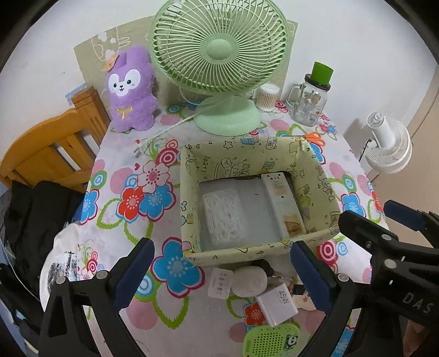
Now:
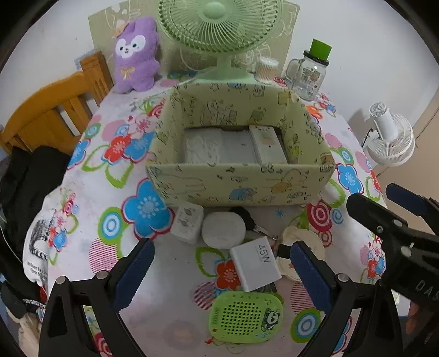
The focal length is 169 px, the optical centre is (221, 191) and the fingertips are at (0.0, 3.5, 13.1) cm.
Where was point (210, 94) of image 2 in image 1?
[224, 152]
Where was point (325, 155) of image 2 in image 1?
[335, 214]
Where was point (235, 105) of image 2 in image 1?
[248, 159]
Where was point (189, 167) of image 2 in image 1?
[225, 256]
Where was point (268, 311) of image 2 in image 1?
[288, 336]
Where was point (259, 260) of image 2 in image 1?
[280, 302]
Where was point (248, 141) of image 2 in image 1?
[261, 189]
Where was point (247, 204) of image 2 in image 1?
[267, 258]
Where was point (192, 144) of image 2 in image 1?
[210, 203]
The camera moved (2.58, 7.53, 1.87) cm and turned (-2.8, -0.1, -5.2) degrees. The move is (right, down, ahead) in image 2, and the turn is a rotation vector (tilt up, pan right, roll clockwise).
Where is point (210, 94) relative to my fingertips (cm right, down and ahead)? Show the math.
In image 1: (224, 152)
Lens distortion: too large to triangulate
Depth by eye: about 21.7 cm
Right of the camera: about -1.5 cm
Down from the camera: about -14.1 cm
Offset = (right, down, depth) - fingertips = (-1.5, -14.1, 21.7) - (0.0, 3.5, 13.1) = (-1.5, -17.6, 8.6) cm
Would closing now pinch that exact spot? no
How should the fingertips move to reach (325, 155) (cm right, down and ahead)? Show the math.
In image 1: (335, 214)
Lens distortion: too large to triangulate
Depth by eye: about 16.4 cm
Right of the camera: about 12.0 cm
Down from the camera: about -4.2 cm
Offset = (right, down, depth) - fingertips = (12.0, -4.2, 16.4) - (0.0, 3.5, 13.1) = (12.0, -7.7, 3.3) cm
Would closing now pinch that exact spot? no
